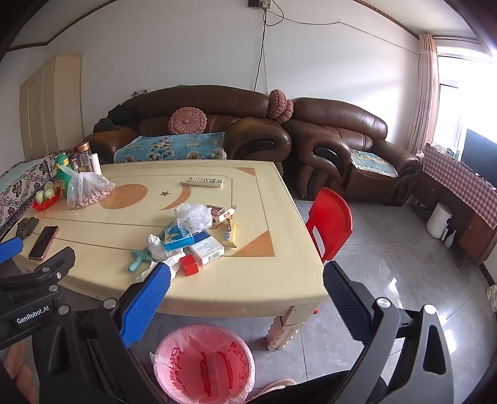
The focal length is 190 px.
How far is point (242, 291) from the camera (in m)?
0.35
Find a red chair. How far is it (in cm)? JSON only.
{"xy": [331, 222], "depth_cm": 66.2}
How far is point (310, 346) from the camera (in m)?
0.61
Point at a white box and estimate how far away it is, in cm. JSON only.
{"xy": [207, 247], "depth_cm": 42.0}
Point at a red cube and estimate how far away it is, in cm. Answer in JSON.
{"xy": [189, 264], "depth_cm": 36.3}
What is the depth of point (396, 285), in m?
0.84
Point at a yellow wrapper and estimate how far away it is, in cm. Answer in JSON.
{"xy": [231, 236], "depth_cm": 45.6}
